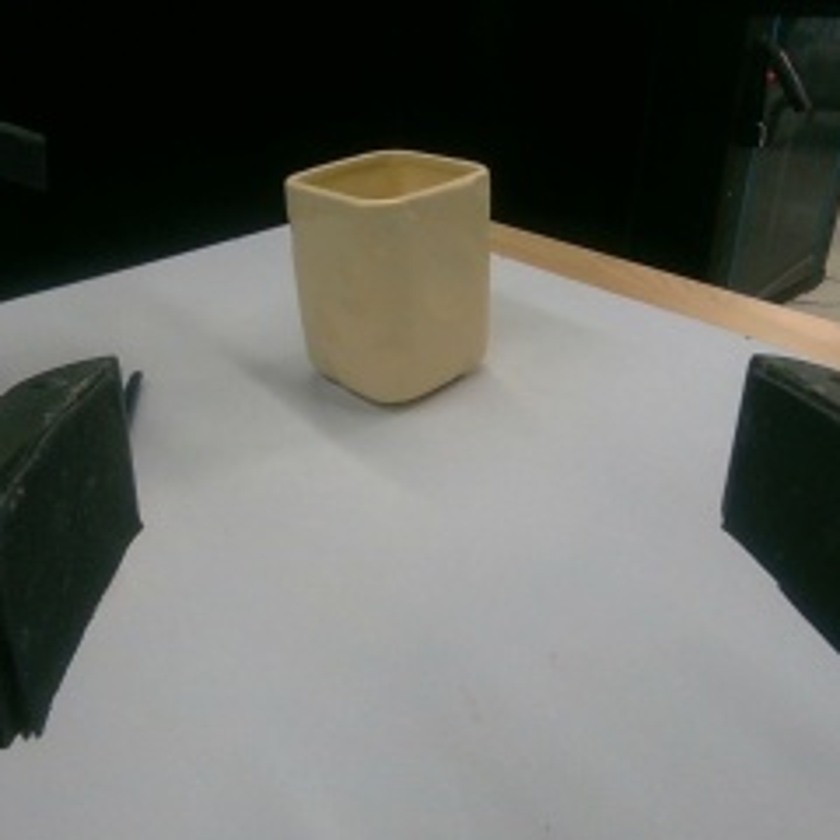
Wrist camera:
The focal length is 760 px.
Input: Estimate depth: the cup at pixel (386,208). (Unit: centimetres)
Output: Roughly 33.8 centimetres.
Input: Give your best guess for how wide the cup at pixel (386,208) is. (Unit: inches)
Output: It's about 3.9 inches across.
